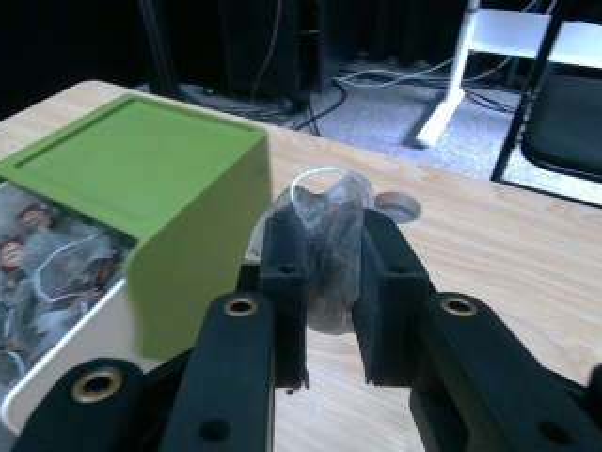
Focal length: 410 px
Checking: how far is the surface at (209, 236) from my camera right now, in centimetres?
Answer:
24.9 cm
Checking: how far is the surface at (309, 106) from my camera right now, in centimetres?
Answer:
177.2 cm
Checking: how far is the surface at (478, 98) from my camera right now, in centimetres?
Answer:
178.4 cm
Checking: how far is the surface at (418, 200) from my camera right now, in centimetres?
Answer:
41.5 cm
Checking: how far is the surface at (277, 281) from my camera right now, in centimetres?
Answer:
7.7 cm
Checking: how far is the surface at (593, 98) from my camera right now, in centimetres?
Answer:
91.2 cm
